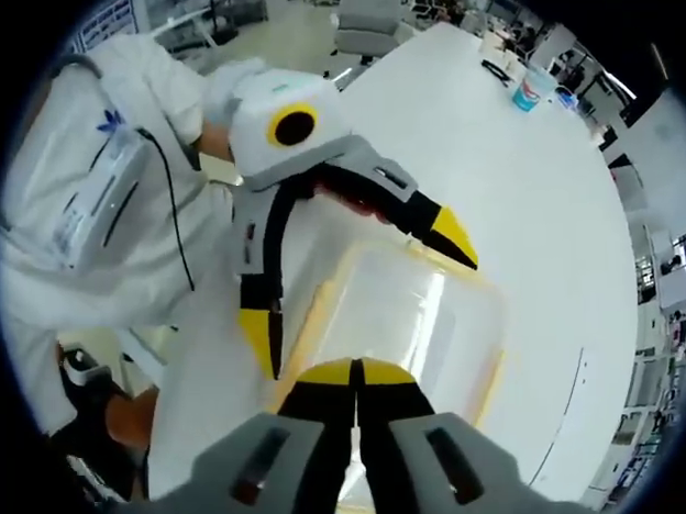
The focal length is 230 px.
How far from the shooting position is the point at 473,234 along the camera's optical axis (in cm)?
25.1

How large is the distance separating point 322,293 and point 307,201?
10.0 centimetres

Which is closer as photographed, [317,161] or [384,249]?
[317,161]

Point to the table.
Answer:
[562, 212]

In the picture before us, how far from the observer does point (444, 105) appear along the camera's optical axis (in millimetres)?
334

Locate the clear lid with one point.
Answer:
(418, 316)

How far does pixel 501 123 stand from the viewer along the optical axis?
0.352 m

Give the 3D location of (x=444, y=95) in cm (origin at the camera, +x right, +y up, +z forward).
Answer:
(20.0, 32.9, 34.9)

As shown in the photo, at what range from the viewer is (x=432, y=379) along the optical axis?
0.197 meters

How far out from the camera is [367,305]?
0.215 metres

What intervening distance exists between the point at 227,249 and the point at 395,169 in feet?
0.584

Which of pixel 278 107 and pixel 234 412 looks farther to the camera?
pixel 234 412

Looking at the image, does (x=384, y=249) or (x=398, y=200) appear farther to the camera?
(x=384, y=249)

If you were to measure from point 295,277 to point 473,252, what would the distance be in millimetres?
157

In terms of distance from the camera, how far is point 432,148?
0.288 metres

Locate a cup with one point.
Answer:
[532, 89]

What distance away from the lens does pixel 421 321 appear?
0.214m

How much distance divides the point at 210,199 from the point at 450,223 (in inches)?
16.70

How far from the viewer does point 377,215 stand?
7.11 inches

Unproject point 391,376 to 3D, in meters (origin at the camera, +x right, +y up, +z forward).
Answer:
(0.021, -0.051, 0.088)
